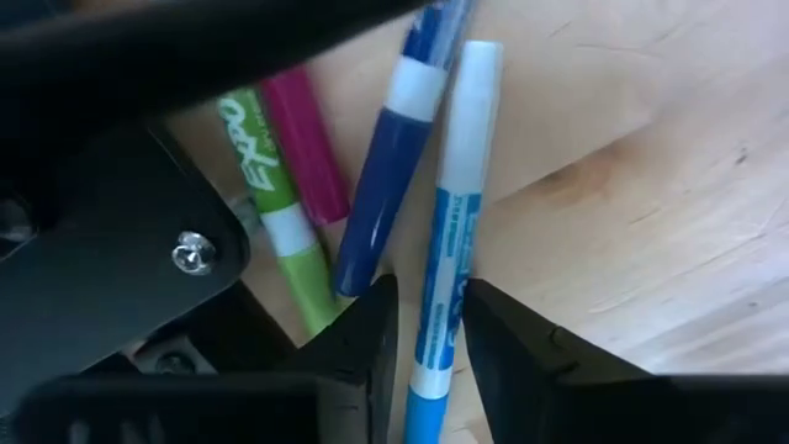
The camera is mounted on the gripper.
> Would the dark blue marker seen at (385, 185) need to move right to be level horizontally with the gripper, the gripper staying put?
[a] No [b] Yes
b
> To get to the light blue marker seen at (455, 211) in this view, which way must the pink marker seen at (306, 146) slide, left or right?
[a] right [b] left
a
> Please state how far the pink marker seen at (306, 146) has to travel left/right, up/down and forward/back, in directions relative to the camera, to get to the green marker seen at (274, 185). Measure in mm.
8 mm to the left, 8 mm down, 3 mm forward.
